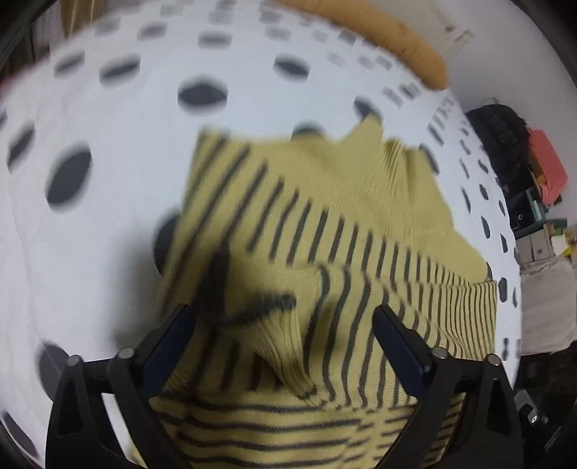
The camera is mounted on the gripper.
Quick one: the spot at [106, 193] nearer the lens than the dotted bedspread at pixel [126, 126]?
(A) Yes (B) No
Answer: A
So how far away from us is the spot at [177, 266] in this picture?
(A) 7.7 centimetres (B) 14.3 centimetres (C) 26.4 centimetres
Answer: B
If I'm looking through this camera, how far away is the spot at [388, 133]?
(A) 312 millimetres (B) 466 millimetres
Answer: A
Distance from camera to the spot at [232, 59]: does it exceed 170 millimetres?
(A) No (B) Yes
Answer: B
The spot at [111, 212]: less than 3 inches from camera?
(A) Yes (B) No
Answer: B
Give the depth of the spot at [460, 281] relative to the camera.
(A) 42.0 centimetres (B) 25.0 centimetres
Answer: B
